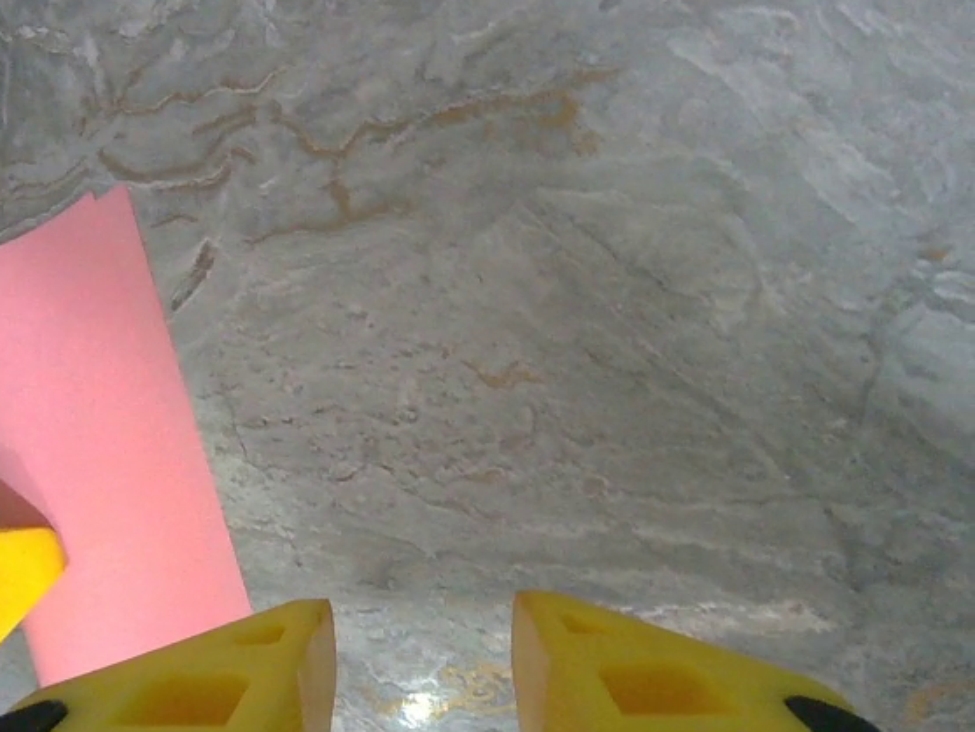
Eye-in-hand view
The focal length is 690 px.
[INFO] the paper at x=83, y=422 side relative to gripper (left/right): Left
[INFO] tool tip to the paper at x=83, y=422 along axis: 11.3 centimetres
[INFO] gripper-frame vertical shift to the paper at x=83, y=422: 3.2 centimetres down
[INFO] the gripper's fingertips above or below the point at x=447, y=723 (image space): Above
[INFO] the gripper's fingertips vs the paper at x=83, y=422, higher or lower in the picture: Lower
